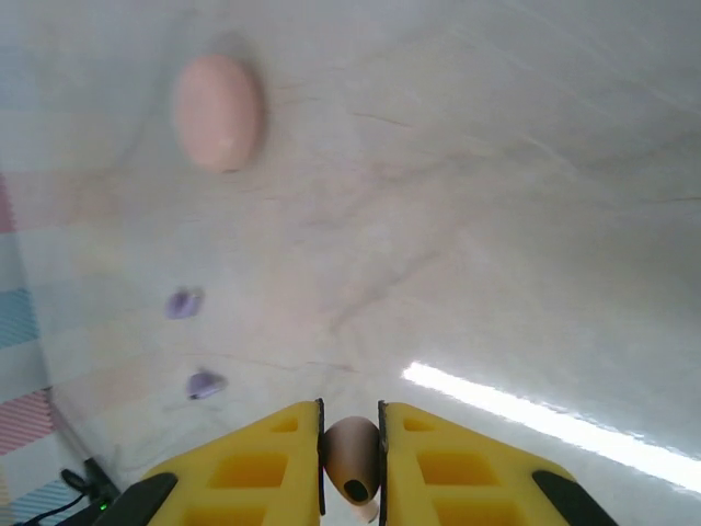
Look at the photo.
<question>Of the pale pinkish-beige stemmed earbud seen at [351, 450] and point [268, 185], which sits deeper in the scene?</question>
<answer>Point [268, 185].</answer>
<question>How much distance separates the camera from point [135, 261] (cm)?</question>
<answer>About 31.5cm.</answer>
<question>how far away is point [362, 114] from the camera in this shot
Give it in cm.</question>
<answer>About 14.9cm.</answer>
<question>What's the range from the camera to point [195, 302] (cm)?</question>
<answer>About 26.5cm.</answer>
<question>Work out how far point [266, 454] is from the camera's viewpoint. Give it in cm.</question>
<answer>About 7.0cm.</answer>
